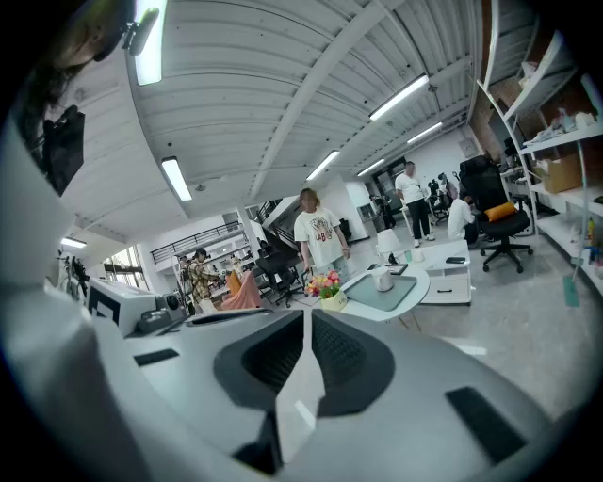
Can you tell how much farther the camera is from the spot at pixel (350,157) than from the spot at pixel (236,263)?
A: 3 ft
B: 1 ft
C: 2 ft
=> A: 3 ft
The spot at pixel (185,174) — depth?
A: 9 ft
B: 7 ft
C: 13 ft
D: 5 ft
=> B: 7 ft
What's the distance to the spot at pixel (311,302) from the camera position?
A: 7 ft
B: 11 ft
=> A: 7 ft
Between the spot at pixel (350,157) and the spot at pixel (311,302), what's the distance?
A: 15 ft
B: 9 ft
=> A: 15 ft
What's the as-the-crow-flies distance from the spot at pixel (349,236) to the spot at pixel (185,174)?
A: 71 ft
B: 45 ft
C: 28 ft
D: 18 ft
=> D: 18 ft
